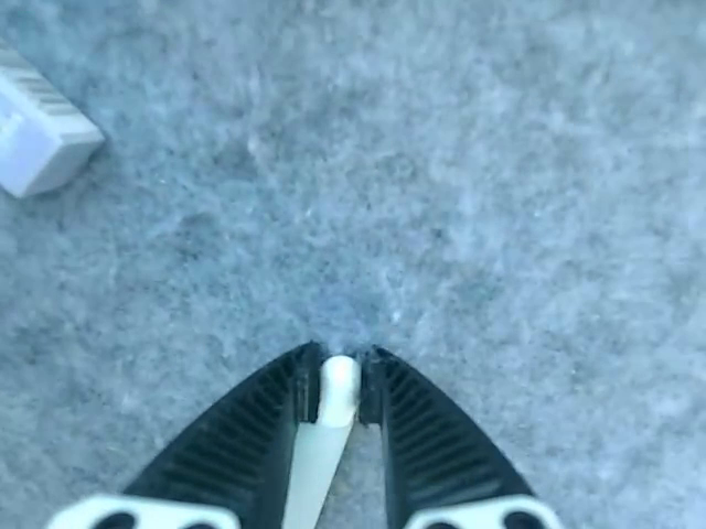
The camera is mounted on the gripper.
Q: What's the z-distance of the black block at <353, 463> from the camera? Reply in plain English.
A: I'd need a view that shows the black block, and this one doesn't.
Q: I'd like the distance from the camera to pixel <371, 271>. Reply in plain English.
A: 4.3 inches from the camera.
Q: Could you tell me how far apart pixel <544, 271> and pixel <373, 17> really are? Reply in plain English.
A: About 2.4 inches apart.
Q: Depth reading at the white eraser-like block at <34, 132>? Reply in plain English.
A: The camera is 3.6 inches from the white eraser-like block at <34, 132>.
